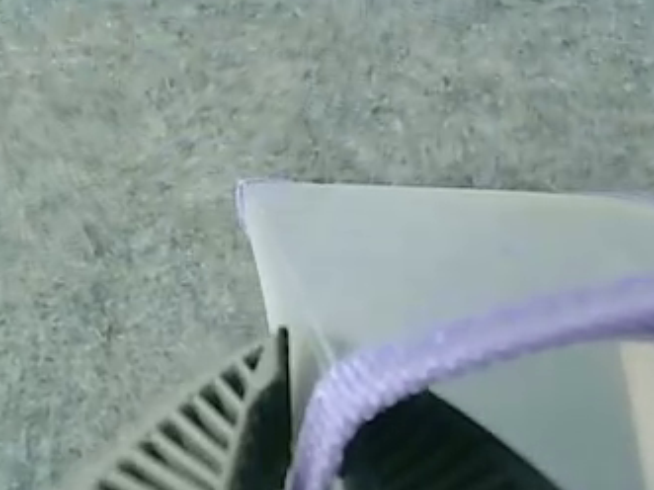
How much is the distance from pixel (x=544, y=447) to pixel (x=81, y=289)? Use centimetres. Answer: 16cm
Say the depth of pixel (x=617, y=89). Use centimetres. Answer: 33cm
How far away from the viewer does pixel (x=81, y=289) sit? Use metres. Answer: 0.31m
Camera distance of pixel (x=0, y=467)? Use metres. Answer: 0.28m
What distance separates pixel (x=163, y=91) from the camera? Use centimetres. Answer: 34cm
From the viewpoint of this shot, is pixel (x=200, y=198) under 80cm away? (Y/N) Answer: Y
